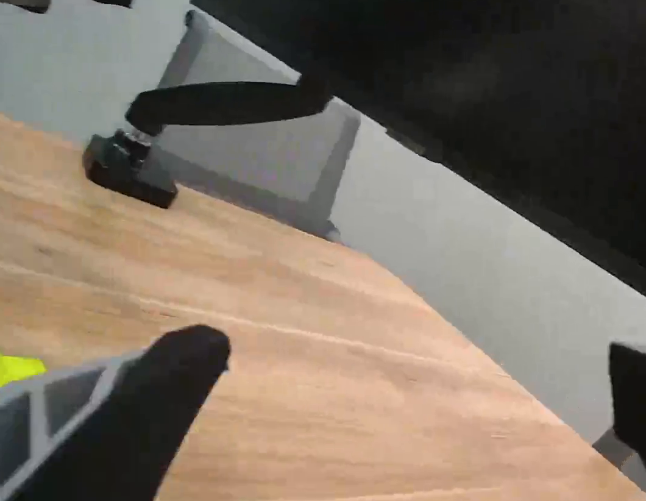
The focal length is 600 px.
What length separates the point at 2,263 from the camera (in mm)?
410

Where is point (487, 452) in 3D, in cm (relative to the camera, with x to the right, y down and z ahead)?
(15.4, 19.8, 56.5)

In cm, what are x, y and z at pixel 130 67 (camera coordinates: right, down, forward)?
(-61.4, -56.2, 185.5)

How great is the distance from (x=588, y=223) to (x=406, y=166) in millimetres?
2437

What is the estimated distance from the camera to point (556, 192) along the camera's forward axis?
0.387 metres

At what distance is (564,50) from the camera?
0.387 meters

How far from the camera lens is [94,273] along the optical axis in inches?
18.51

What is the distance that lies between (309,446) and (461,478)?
0.153m

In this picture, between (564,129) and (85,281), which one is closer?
(564,129)

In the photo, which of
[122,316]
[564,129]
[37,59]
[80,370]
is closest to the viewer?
[80,370]

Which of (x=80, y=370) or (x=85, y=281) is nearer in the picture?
(x=80, y=370)

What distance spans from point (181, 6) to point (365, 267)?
1301mm

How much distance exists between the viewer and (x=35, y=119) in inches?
70.64

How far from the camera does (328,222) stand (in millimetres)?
1333

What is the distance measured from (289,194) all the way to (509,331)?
6.534ft

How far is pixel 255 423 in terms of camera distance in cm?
41.2

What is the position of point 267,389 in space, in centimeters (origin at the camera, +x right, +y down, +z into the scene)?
(-4.3, 10.4, 45.7)

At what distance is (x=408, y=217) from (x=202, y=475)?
264.8 cm

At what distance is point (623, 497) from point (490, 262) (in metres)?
2.487

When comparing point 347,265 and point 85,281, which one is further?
point 347,265

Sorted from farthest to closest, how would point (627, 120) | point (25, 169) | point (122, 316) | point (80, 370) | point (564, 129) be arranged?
point (25, 169) → point (122, 316) → point (564, 129) → point (627, 120) → point (80, 370)

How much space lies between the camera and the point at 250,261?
68.8 cm

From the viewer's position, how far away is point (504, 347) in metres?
2.942
